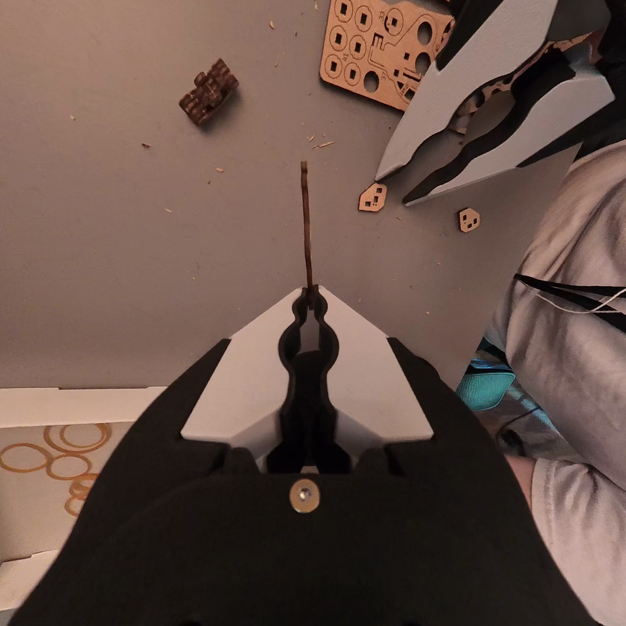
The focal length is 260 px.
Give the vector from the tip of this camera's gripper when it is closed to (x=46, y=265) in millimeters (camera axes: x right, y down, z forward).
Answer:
(-155, -13, 0)

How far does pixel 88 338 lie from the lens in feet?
0.57

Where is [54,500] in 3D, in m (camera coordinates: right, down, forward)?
(-0.212, 0.154, 0.215)

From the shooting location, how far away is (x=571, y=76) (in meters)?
0.12

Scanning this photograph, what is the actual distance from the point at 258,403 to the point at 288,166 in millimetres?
152

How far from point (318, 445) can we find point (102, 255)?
0.749 ft

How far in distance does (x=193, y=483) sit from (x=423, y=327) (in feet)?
0.79

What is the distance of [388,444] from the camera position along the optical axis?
0.06 metres

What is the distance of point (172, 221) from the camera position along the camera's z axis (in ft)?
0.53

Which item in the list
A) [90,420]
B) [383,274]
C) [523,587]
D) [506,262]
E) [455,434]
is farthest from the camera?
[506,262]

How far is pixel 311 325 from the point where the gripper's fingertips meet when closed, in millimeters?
71

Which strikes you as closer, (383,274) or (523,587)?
(523,587)

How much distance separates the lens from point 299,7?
0.14 metres

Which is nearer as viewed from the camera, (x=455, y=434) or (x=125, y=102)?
(x=455, y=434)

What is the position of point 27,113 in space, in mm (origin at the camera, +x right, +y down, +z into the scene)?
(-138, -96, 127)

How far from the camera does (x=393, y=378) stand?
8.0cm

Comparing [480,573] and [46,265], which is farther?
[46,265]

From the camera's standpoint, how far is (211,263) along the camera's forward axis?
17.8 centimetres

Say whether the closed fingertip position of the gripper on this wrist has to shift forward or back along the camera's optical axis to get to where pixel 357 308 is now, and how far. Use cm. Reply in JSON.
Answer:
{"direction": "forward", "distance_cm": 7.2}

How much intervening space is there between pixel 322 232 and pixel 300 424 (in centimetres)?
16.5

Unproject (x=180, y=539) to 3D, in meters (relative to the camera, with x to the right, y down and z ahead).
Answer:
(-0.023, 0.039, 0.045)

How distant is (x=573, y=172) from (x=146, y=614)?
1.666 feet

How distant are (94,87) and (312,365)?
0.691 ft

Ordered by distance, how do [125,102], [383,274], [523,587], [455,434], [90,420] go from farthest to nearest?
1. [383,274]
2. [90,420]
3. [125,102]
4. [455,434]
5. [523,587]

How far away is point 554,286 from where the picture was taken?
294 millimetres

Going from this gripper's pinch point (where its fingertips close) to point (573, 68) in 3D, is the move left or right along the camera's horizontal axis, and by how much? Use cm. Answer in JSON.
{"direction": "right", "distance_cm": 12.1}

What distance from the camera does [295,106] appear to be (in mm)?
156
